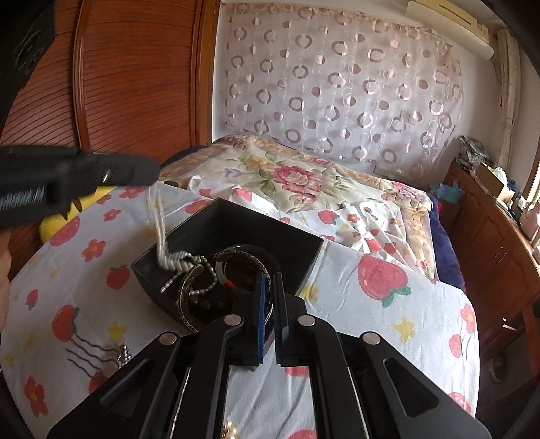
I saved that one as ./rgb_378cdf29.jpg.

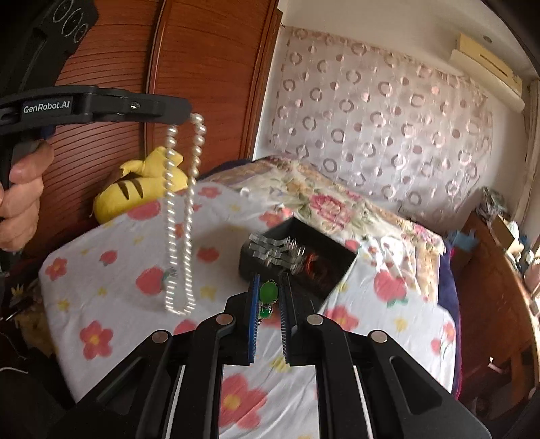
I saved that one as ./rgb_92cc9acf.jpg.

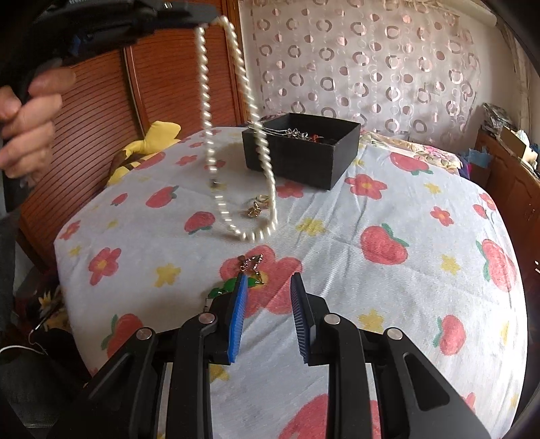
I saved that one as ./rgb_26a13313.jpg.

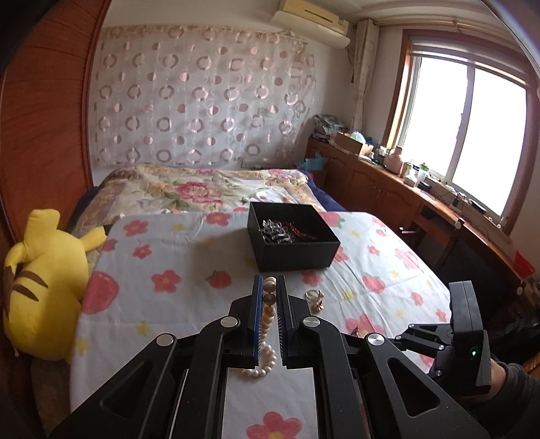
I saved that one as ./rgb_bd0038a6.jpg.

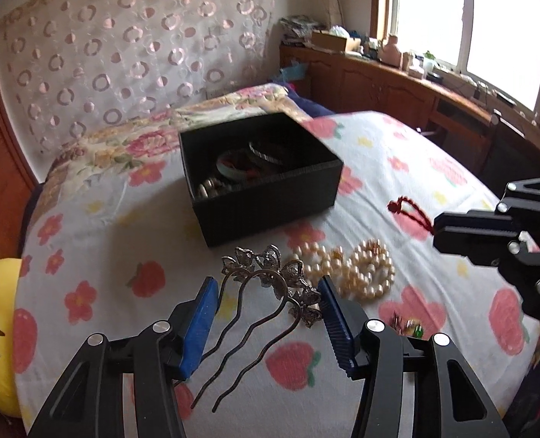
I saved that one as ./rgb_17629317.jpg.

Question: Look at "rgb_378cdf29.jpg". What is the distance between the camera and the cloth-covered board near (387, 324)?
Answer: 18.3 centimetres

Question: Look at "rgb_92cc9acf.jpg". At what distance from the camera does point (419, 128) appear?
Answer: 135.9 centimetres

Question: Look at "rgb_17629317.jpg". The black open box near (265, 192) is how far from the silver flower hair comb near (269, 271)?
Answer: 7.5 centimetres

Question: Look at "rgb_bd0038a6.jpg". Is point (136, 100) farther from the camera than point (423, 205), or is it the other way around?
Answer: Point (136, 100)

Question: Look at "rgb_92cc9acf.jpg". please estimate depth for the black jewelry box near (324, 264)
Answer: 32.7 centimetres

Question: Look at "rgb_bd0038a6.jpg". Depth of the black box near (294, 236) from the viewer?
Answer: 36.8 centimetres

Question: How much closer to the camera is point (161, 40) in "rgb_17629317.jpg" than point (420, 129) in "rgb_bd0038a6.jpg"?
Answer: 19.6 centimetres

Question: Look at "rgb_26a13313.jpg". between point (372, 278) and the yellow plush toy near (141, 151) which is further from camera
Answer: The yellow plush toy near (141, 151)

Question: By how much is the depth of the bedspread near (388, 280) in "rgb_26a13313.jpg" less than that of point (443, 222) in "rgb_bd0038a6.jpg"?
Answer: 93.8 centimetres

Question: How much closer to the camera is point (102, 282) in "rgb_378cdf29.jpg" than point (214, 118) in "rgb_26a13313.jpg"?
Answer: 92.0 centimetres

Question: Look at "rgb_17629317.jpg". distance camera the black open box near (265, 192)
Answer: 17.7 centimetres

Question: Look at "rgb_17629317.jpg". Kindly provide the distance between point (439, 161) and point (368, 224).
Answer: 22.9 centimetres

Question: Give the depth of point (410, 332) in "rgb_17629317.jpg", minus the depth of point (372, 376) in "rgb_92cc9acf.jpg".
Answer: 9.1 centimetres

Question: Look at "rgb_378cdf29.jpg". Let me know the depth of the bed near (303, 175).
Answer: 103.2 centimetres

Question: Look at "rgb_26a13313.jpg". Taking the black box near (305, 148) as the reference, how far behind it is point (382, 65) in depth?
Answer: 100.6 centimetres

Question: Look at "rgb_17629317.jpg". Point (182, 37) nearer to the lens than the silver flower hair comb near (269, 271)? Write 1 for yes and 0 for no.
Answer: 0

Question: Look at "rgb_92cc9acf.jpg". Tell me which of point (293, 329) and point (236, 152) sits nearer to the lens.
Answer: Point (293, 329)

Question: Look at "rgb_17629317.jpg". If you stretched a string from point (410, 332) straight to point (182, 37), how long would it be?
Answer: 210.8 centimetres

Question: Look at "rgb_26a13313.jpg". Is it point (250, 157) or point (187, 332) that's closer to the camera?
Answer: Point (187, 332)

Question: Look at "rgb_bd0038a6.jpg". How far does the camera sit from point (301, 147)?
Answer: 228.3 centimetres

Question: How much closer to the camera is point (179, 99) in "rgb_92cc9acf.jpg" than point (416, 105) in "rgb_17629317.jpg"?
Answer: 93.0 centimetres

